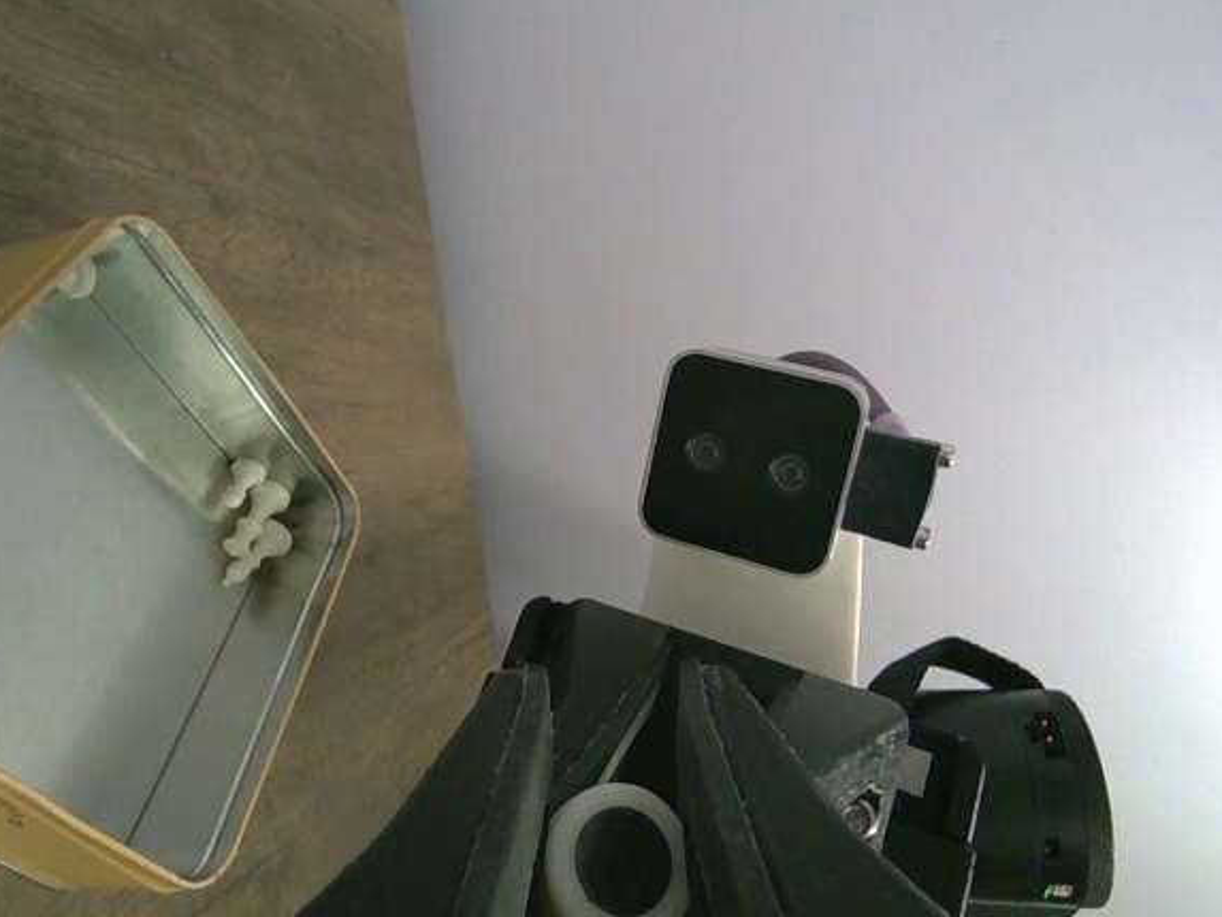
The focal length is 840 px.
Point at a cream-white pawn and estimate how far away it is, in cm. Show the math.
Location: (276, 542)
Edge pixels: (228, 585), (285, 528)
Size in pixels = sqrt((285 - 228)**2 + (585 - 528)**2) = 81 px
Real size ~ 3.7 cm
Distance from the camera = focal length * real size / size in pixels = 840 * 3.7 / 81 = 38.4 cm
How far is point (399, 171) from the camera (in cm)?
63.6
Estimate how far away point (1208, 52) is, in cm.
59.3
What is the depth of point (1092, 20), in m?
0.610
